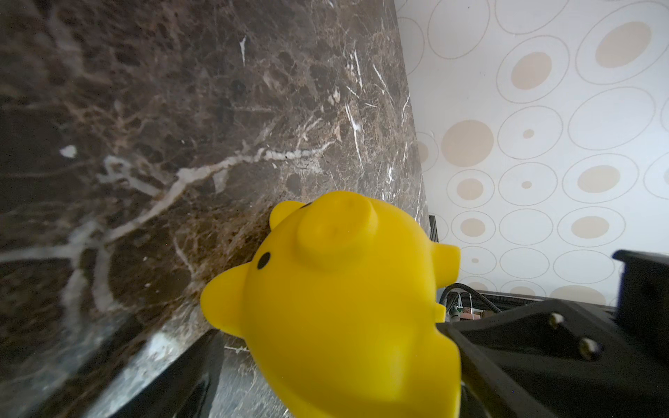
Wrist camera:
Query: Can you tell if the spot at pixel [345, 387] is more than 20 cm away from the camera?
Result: No
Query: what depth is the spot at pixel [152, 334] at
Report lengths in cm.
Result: 9.8 cm.
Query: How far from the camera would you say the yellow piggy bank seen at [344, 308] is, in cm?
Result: 7.8 cm or so.
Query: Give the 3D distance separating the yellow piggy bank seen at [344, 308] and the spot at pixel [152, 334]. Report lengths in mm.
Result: Just about 84 mm.
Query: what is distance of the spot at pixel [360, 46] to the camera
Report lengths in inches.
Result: Depth: 11.2 in.
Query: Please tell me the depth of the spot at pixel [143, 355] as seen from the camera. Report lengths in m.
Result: Depth: 0.095 m.
